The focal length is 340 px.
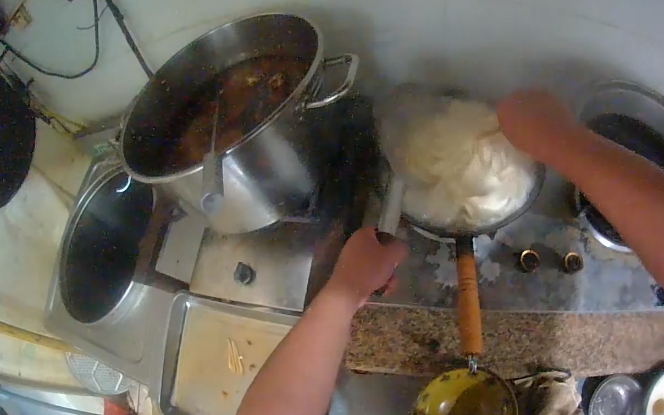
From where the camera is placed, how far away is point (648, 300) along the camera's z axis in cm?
44.7

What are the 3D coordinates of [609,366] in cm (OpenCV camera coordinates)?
(56.3, 32.4, 46.4)

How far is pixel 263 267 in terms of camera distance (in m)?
0.74

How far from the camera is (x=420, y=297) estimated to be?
2.101 ft

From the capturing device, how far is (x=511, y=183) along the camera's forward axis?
511 mm

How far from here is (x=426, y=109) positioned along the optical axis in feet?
2.06

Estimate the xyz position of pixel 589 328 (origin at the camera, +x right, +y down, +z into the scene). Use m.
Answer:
(0.520, 0.242, 0.512)

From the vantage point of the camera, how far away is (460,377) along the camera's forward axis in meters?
0.54

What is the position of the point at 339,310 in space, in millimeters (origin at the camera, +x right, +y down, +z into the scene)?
(7, 115, 370)

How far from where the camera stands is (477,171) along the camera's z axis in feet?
1.78

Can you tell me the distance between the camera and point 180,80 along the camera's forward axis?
61.3 centimetres

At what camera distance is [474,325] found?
1.299 ft
